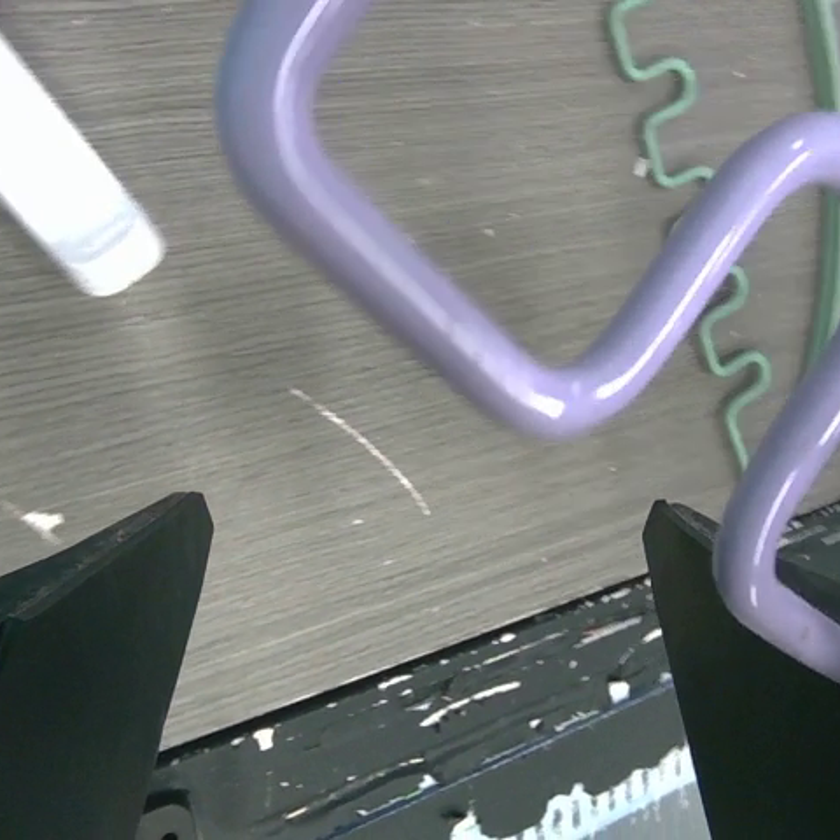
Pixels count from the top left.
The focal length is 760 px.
Determine the left-right offset of the lavender wavy bar at [819, 149] from the fingertips. I need it in cm.
3.9 cm right.
